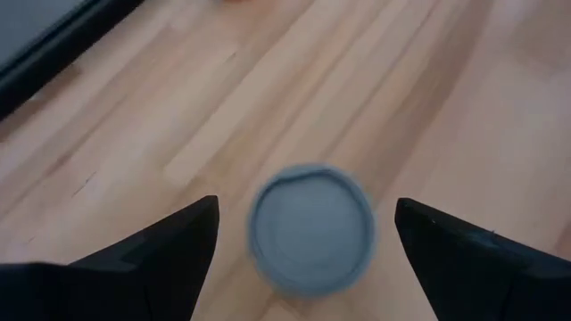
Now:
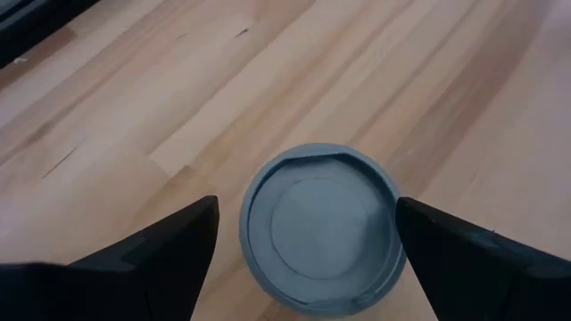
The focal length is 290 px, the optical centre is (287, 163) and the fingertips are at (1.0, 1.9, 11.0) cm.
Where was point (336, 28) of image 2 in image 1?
[312, 46]
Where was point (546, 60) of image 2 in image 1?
[489, 59]
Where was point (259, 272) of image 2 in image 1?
[265, 262]
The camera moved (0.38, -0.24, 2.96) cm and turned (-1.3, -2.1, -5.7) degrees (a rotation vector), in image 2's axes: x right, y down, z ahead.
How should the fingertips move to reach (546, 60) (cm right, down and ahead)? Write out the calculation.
Match in image 1: (489, 59)
Lens distortion: small
With the camera's turn undone = (489, 59) rotated by (1.3, 2.1, 5.7) degrees = (517, 70)
Disparity in x = 517 - 546 = -29 px
Pixels from centre = 517 - 287 = 230 px
Depth = (focal length * move right - pixels from centre * move ahead) / disparity = (290 * 0.38 - 230 * 2.96) / (-29) = (110.2 - 680.8) / (-29) = -570.6 / (-29) = 19.7 cm
Right of the camera ≈ 17.8 cm
Down from the camera ≈ -7.1 cm
From the fingertips = (right, down, depth) - fingertips = (17.8, -7.1, 19.7) - (1.0, 1.9, 11.0) = (16.8, -9.0, 8.7) cm
Between the fingers? no
